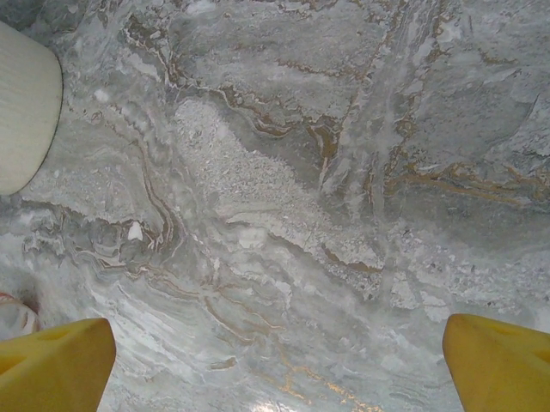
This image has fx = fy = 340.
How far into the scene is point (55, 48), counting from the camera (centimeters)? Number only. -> 46.5
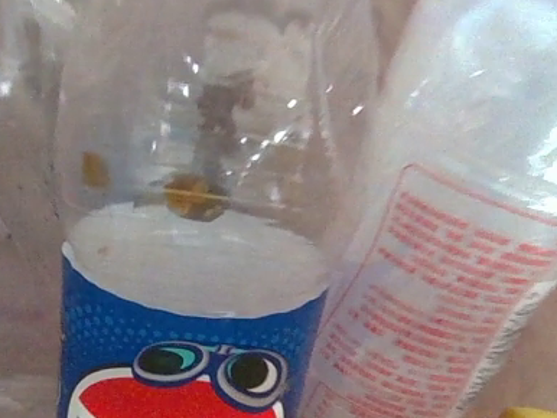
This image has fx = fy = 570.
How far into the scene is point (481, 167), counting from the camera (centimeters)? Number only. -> 10.5
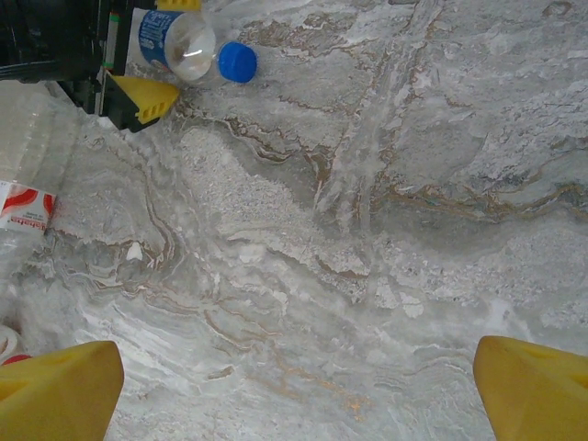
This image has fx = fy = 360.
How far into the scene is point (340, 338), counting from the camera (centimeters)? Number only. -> 23.3
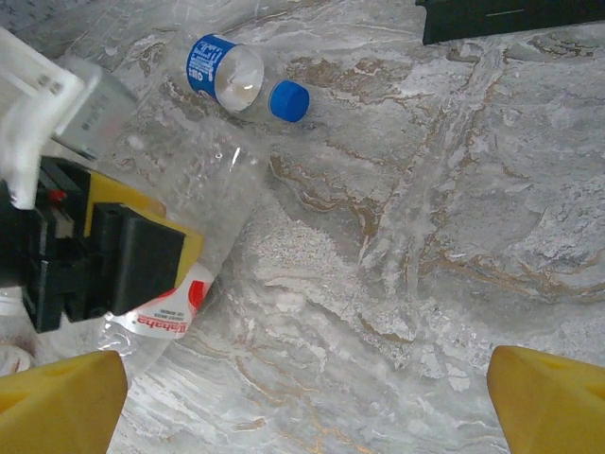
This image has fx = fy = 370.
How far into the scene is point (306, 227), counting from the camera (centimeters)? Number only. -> 29.5
